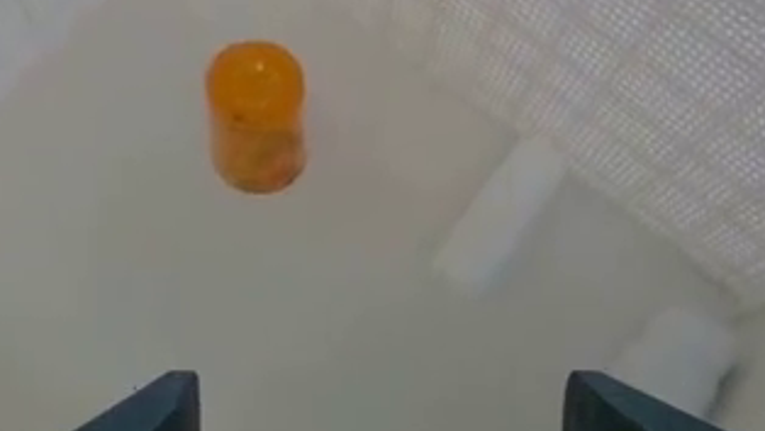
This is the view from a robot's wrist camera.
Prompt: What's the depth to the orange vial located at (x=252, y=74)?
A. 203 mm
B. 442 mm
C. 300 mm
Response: C

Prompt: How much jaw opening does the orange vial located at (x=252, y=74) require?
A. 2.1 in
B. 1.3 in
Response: B

